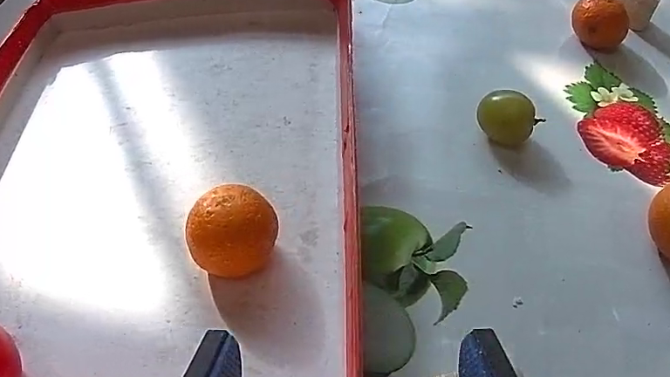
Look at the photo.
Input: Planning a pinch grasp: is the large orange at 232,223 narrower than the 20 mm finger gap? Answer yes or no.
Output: no
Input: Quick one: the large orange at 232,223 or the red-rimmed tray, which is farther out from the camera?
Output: the red-rimmed tray
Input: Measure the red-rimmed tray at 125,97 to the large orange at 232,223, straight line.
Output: about 133 mm
